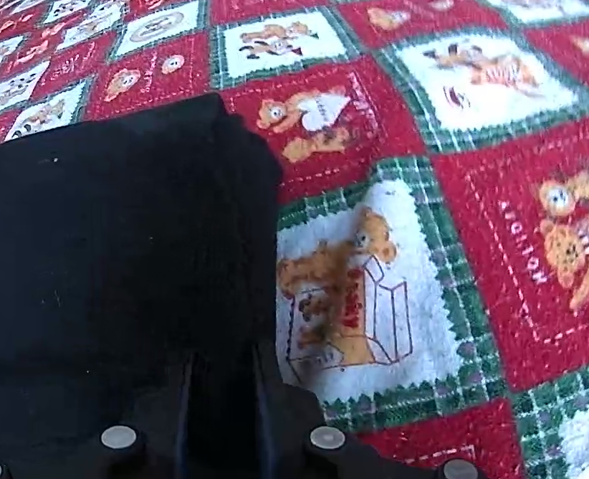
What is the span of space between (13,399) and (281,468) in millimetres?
125

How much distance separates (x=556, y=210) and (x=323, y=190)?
9.3 cm

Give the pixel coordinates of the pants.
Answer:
[56,253]

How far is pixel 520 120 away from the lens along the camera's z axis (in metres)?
0.168

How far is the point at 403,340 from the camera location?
0.130 m

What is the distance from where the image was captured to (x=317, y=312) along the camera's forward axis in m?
0.146

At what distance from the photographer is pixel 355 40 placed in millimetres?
251

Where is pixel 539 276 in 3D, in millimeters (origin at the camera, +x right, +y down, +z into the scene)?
(80, 12, 125)

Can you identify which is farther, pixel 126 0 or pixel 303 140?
pixel 126 0

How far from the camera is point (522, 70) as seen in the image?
0.191 meters

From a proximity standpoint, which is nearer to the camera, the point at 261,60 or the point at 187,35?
the point at 261,60

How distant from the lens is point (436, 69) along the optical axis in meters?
0.203

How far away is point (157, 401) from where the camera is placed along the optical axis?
0.290 ft

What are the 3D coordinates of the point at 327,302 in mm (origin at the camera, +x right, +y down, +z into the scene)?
(11, 21, 146)

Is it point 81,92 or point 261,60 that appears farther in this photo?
point 81,92

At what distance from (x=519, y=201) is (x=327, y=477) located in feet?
0.391

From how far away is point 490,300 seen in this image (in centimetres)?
12.8

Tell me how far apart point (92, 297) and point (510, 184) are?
161 millimetres
